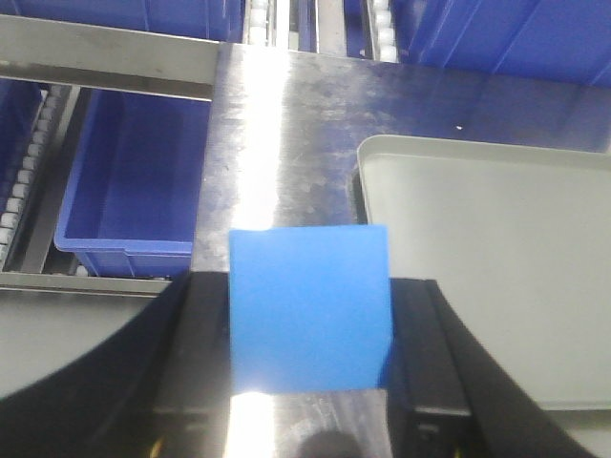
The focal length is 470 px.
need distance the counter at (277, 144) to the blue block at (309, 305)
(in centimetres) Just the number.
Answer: 34.8
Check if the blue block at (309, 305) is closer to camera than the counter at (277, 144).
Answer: Yes
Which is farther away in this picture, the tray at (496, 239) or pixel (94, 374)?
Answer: tray at (496, 239)
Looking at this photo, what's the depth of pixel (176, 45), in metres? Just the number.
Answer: 0.540
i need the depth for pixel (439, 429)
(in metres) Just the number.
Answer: 0.076
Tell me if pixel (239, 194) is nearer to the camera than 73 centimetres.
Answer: Yes
